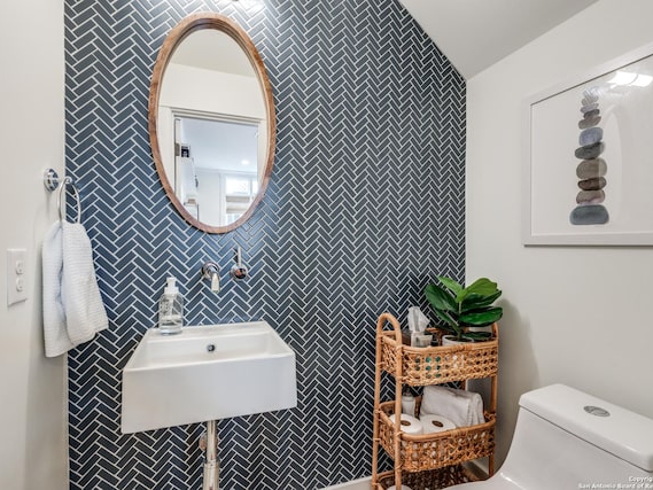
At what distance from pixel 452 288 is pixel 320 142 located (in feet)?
2.80

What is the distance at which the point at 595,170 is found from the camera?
123 cm

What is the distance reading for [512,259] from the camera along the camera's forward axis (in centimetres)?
155

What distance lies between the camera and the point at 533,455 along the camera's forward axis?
1.12 meters

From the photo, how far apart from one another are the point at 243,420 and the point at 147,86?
1388 millimetres

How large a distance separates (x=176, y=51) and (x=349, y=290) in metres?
1.23

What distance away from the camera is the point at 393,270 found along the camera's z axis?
1.65m

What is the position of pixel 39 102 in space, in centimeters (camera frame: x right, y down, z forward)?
(-88, -43, 99)

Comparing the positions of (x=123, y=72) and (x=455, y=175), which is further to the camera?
(x=455, y=175)

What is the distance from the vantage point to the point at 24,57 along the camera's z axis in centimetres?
90

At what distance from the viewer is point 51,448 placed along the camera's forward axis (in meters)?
1.04

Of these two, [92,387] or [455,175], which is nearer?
[92,387]

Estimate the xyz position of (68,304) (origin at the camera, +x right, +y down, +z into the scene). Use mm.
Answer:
(-799, 185, 1002)

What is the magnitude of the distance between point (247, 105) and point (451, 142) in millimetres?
1048

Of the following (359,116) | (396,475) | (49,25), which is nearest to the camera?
(49,25)

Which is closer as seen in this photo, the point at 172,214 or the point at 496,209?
the point at 172,214

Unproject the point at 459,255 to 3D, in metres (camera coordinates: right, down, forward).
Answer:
(0.69, 0.05, 1.80)

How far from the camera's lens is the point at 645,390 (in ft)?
3.56

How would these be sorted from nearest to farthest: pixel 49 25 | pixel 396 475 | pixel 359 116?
pixel 49 25 < pixel 396 475 < pixel 359 116

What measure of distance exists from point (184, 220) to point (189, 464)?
3.17 ft

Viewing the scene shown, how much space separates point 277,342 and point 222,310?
0.95 feet

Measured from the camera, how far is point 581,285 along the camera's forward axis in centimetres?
128

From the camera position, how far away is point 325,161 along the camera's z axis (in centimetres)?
152
